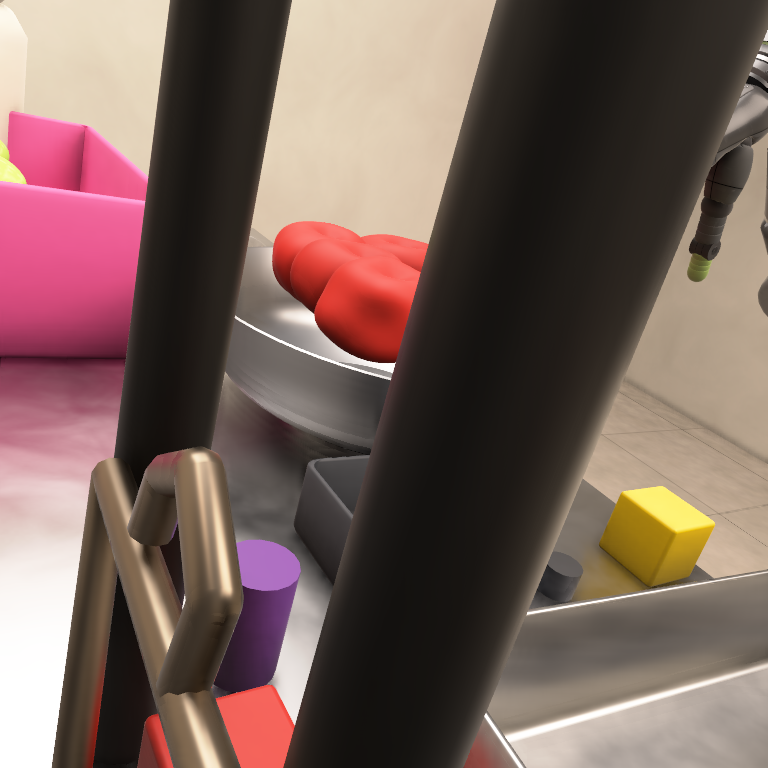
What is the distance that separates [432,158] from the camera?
9.005 ft

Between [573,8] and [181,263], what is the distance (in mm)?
150

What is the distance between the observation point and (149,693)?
0.892ft

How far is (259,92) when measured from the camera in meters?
0.192

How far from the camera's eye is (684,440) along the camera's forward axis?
10.919 ft

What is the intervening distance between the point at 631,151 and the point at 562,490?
4.6cm

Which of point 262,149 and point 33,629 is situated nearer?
point 262,149

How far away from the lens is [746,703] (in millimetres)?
403

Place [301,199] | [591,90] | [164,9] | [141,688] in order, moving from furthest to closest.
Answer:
[301,199] > [164,9] > [141,688] > [591,90]

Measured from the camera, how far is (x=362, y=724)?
112 mm

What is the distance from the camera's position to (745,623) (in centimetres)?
40.6

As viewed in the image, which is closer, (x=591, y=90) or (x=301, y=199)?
(x=591, y=90)

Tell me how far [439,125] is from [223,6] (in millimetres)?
2682

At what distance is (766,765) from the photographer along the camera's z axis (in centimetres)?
36.2

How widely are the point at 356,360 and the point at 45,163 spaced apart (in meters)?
0.476

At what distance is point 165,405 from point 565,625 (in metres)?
0.207

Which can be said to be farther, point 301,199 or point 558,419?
point 301,199

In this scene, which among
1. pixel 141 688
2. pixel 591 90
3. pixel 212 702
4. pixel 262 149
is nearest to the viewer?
pixel 591 90

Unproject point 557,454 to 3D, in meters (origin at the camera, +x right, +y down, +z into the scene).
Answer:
(0.023, 0.009, 0.094)

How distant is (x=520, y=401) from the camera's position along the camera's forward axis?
0.293 feet

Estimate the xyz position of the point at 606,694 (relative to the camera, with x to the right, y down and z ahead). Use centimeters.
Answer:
(11.6, 16.2, 36.8)

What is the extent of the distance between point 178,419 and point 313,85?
7.838ft

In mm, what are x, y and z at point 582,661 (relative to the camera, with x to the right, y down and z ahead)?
(96, 134, 341)
